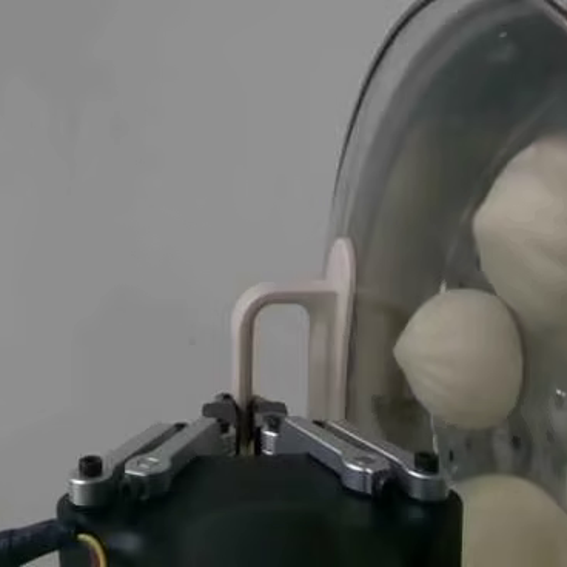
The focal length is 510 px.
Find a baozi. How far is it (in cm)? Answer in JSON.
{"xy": [459, 348], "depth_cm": 25.6}
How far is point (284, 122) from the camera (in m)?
0.51
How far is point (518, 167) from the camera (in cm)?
20.4
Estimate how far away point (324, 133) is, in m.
0.51
